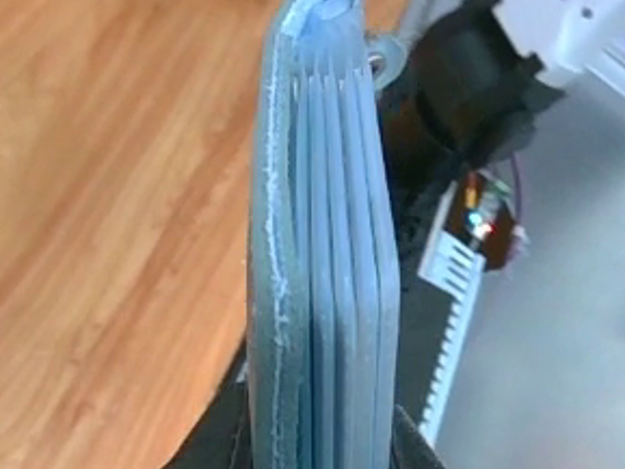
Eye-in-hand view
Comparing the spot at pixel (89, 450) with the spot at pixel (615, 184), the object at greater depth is the spot at pixel (615, 184).
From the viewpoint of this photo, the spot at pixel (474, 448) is 58.3cm away.
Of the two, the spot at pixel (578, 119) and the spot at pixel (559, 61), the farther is the spot at pixel (578, 119).
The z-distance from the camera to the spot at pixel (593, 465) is 62.8cm.
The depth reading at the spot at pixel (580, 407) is 64.8cm.
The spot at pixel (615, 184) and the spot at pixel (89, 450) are 52.2cm apart.
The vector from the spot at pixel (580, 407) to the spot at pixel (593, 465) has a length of 4.2cm.
